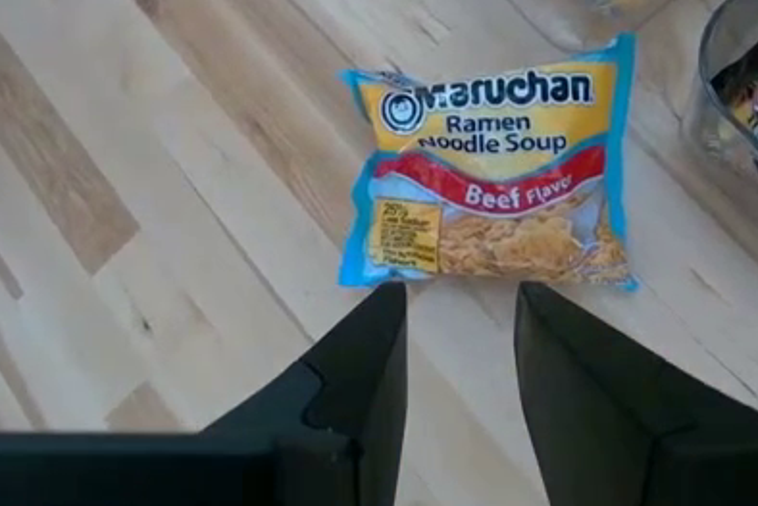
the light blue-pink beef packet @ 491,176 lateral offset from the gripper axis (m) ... right 0.027
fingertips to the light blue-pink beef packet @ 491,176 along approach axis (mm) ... 171
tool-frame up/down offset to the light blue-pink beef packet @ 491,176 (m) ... down 0.030
